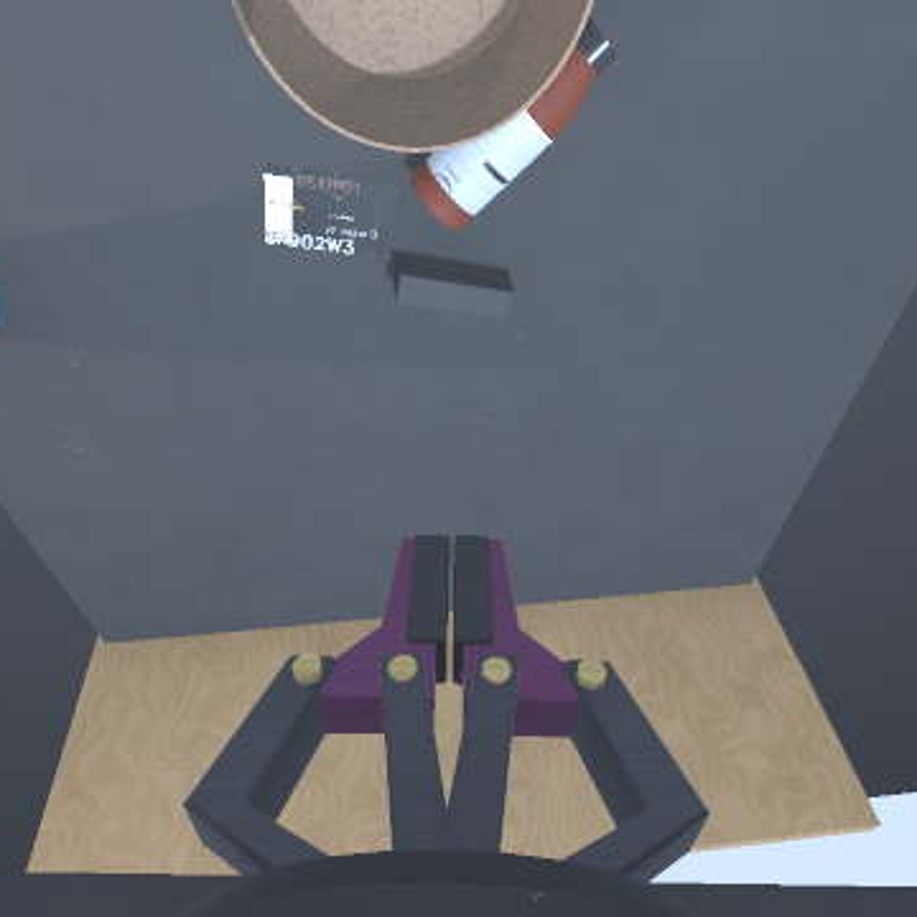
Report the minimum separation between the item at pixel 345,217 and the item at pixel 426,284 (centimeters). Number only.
0.6
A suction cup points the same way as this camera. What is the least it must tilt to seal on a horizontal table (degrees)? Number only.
46
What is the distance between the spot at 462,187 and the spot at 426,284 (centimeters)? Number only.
7.5
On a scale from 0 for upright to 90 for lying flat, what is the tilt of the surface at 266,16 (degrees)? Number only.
4
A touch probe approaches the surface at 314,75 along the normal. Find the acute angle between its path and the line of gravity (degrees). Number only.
85
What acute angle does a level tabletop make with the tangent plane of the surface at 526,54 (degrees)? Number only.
85
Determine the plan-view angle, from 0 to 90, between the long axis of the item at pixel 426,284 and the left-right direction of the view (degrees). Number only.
14
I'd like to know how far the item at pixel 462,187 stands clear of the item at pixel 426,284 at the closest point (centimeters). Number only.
3.6
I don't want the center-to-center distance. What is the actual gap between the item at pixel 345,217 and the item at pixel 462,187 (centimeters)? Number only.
1.6
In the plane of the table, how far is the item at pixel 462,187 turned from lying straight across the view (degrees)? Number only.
43
